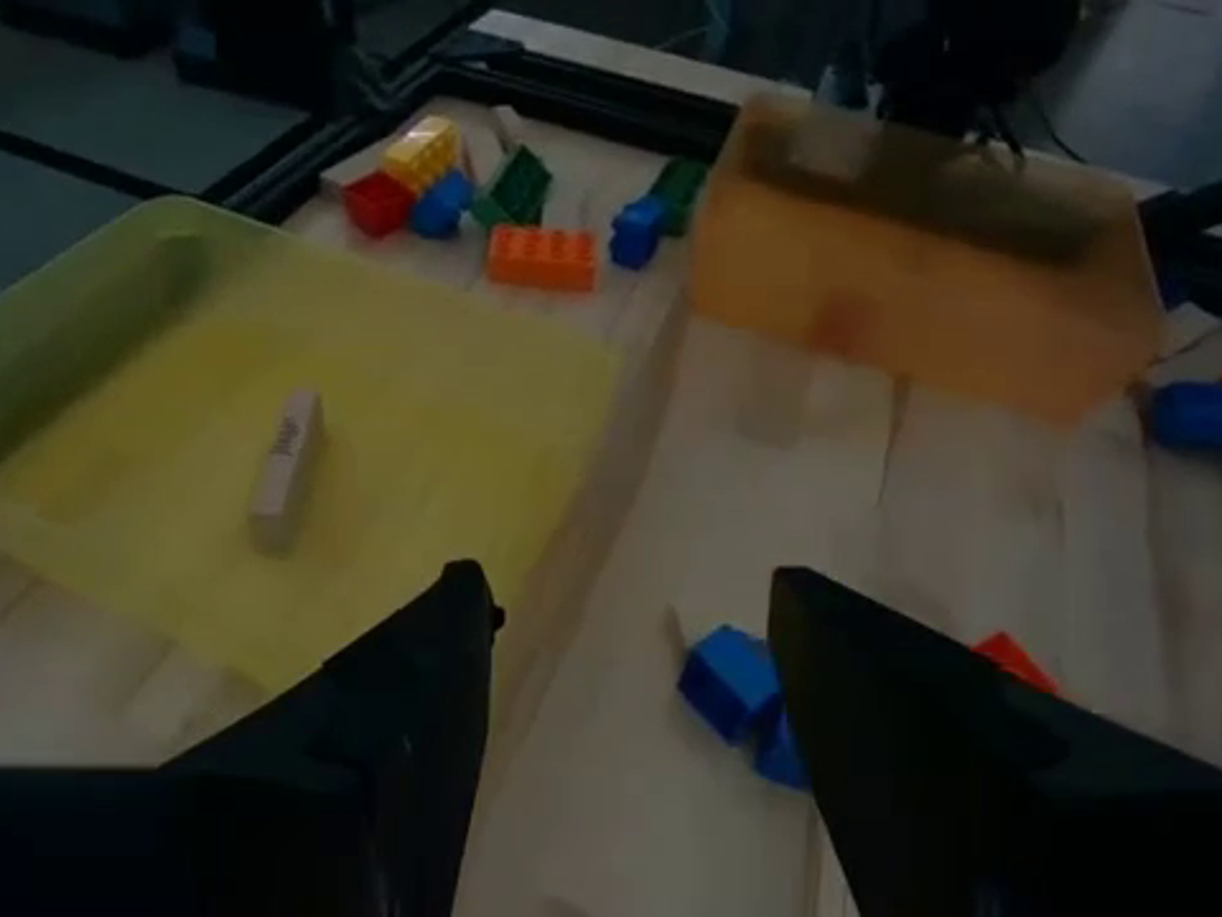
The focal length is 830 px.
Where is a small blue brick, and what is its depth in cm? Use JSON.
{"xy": [729, 676], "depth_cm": 30.5}
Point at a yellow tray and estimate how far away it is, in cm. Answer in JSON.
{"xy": [67, 421], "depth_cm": 39.3}
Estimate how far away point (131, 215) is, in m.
0.398
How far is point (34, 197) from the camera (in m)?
1.982
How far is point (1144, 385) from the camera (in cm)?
49.2
